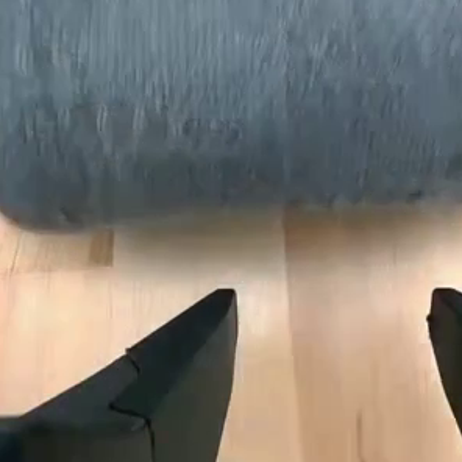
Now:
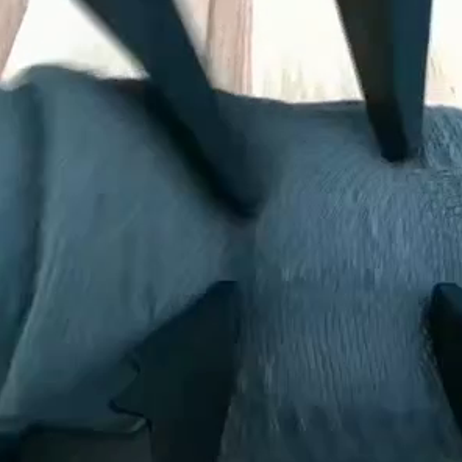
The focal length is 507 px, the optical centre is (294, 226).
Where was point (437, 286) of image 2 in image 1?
on the gripper
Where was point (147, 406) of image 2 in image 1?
on the gripper
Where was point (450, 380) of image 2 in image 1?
on the gripper
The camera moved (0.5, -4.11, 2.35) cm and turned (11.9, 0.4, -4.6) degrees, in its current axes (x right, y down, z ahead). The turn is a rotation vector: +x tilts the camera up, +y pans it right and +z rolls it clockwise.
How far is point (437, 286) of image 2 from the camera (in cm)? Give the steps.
Same point in image 1: it moves with the camera, so can't triangulate
Depth ≈ 10.6 cm
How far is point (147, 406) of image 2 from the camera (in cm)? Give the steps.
Same point in image 1: it moves with the camera, so can't triangulate
Depth ≈ 5.9 cm
